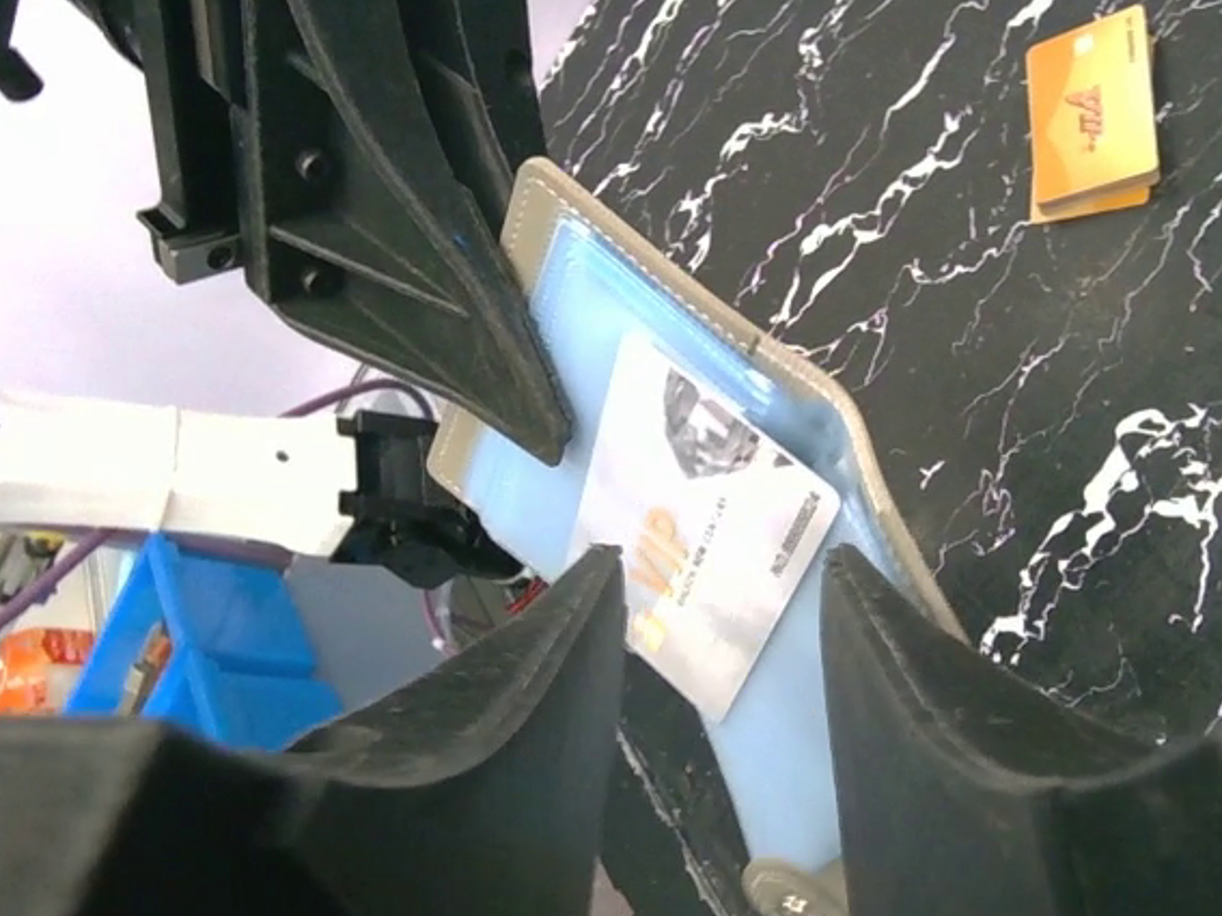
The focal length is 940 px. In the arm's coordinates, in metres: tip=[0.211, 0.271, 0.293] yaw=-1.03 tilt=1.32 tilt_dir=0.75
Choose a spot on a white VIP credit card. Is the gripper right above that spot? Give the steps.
White VIP credit card: pixel (723, 529)
Spot straight below the gripper: (1192, 696)
Gap right in the picture ≈ -0.021 m
Gap up in the picture ≈ 0.015 m
Picture right, in the arm's axes = (cos(yaw), sin(yaw)) = (cos(-1.03), sin(-1.03)) = (0.515, -0.857)
Picture up, in the arm's axes = (-sin(yaw), cos(yaw)) = (0.857, 0.515)
Move = gap right × picture right + gap up × picture up = -0.021 × (0.515, -0.857) + 0.015 × (0.857, 0.515) = (0.002, 0.026) m
Target = tip + move = (0.211, 0.271) + (0.002, 0.026) = (0.213, 0.297) m
Distance to move = √(0.002² + 0.026²) = 0.026 m
Lined up (within 0.02 m)? 0.026 ≥ 0.02, so no
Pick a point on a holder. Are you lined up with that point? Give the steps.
Holder: pixel (589, 317)
Spot straight below the gripper: (1192, 696)
Gap right in the picture ≈ -0.033 m
Gap up in the picture ≈ 0.055 m
Picture right, in the arm's axes = (cos(yaw), sin(yaw)) = (cos(-1.03), sin(-1.03)) = (0.515, -0.857)
Picture up, in the arm's axes = (-sin(yaw), cos(yaw)) = (0.857, 0.515)
Move = gap right × picture right + gap up × picture up = -0.033 × (0.515, -0.857) + 0.055 × (0.857, 0.515) = (0.030, 0.057) m
Target = tip + move = (0.211, 0.271) + (0.030, 0.057) = (0.241, 0.328) m
Distance to move = √(0.030² + 0.057²) = 0.064 m
Lined up (within 0.02 m)? 0.064 ≥ 0.02, so no
